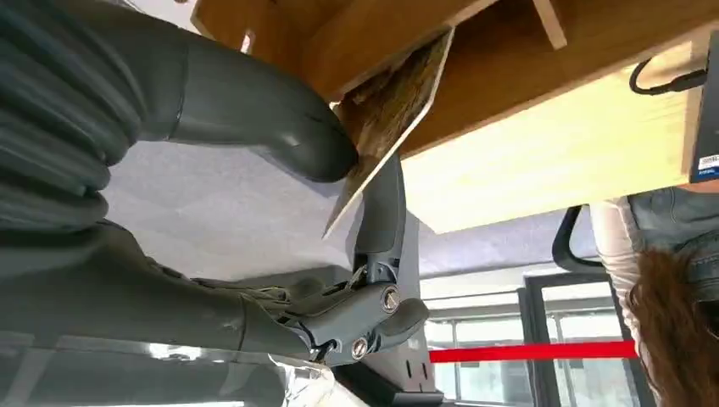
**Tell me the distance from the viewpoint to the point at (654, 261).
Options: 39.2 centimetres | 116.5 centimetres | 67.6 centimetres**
67.6 centimetres

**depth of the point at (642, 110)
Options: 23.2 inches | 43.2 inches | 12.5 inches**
12.5 inches

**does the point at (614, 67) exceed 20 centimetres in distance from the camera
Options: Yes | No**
No

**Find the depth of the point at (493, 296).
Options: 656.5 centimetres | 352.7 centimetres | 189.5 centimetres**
352.7 centimetres

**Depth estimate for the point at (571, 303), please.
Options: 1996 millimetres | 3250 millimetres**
3250 millimetres

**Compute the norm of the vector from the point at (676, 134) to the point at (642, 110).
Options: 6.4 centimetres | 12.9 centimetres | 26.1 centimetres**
6.4 centimetres

